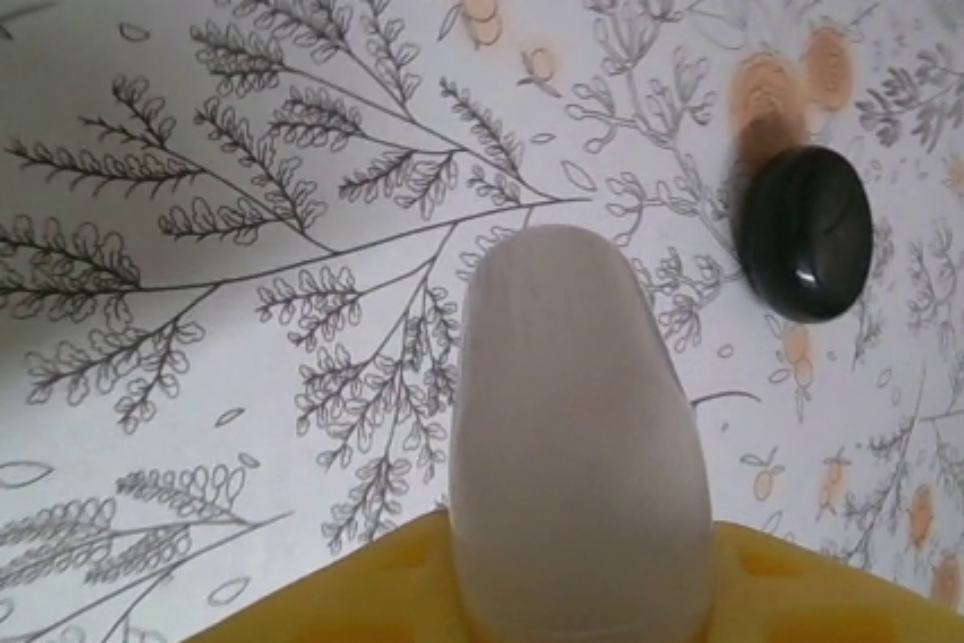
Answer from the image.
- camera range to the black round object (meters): 0.23
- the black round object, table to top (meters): 0.02
